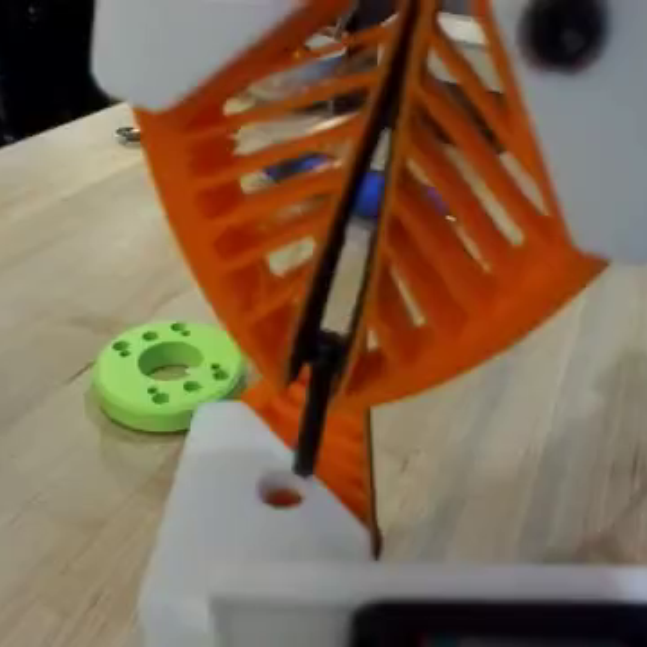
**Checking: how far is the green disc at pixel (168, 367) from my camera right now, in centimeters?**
42.0 cm

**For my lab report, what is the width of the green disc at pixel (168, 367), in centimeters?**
8.5 cm

